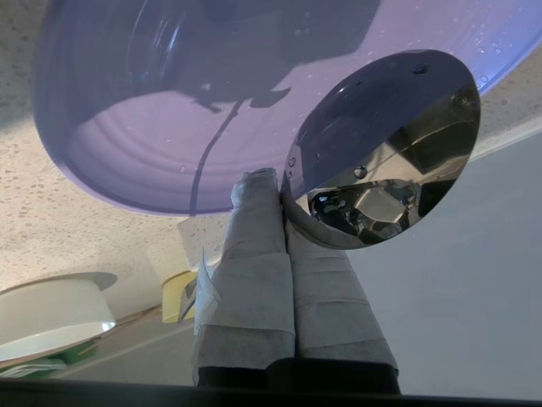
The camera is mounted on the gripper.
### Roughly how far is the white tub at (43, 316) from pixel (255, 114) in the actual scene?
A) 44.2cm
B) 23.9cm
B) 23.9cm

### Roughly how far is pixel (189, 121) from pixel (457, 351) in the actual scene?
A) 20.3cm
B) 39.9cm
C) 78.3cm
A) 20.3cm

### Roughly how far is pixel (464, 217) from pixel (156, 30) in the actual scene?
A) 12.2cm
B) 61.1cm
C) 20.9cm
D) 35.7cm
C) 20.9cm

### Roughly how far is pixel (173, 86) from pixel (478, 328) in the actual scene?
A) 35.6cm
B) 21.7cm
B) 21.7cm

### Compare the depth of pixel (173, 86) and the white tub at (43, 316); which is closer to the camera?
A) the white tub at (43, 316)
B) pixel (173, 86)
B) pixel (173, 86)

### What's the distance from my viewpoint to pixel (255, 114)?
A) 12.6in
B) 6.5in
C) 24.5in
B) 6.5in

